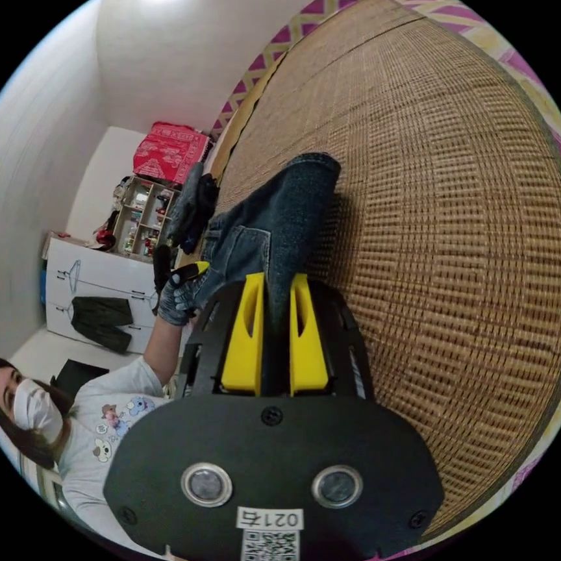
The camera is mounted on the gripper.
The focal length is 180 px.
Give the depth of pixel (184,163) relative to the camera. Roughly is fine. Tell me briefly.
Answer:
The camera is separated from pixel (184,163) by 2.1 metres.
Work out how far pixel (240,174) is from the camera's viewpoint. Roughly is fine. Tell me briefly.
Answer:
Pixel (240,174) is at a depth of 0.5 metres.
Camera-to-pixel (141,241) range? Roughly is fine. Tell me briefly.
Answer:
The distance from the camera to pixel (141,241) is 2.5 metres.
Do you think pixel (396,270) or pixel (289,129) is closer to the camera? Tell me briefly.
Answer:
Checking pixel (396,270) against pixel (289,129), the one with less depth is pixel (396,270).
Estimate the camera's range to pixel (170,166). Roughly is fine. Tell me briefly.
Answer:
Pixel (170,166) appears at a camera distance of 2.1 metres.
